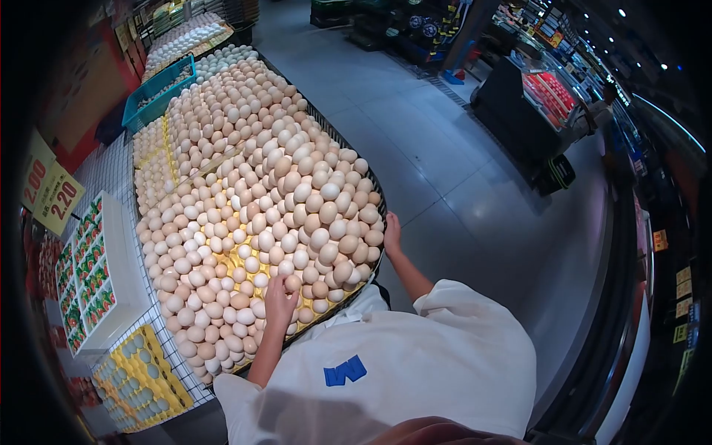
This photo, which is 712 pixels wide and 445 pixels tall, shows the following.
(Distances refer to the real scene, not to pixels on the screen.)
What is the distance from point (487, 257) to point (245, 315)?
2098 mm

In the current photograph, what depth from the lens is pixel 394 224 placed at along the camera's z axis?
1.993ft

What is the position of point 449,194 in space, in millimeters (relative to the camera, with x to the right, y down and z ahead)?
(696, -277, 1812)

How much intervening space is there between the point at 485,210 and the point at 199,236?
7.157 feet

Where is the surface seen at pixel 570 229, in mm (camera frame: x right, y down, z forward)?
(2122, 23, 1657)

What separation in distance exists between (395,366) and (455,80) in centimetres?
326.2

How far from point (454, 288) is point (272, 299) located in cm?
37.9

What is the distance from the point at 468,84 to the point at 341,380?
3.511 meters

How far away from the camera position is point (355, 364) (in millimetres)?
250

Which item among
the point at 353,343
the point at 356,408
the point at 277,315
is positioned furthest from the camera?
the point at 277,315

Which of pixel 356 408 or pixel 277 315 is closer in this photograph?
pixel 356 408

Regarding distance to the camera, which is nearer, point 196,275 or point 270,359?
point 270,359

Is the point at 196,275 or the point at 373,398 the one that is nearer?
the point at 373,398

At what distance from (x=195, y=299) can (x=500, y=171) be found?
8.292ft

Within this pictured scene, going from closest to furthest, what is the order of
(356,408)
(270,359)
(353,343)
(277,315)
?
(356,408) < (353,343) < (270,359) < (277,315)

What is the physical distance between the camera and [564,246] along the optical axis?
1.656 m

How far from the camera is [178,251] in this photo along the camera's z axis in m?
0.467

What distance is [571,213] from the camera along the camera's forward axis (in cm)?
169.9

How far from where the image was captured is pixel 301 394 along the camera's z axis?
21.2cm

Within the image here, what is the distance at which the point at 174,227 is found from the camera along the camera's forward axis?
484mm

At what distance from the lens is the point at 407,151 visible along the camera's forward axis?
5.986 ft

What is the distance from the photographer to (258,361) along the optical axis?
37.9 centimetres

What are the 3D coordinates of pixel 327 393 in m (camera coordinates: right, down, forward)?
(-0.045, 0.191, 0.207)
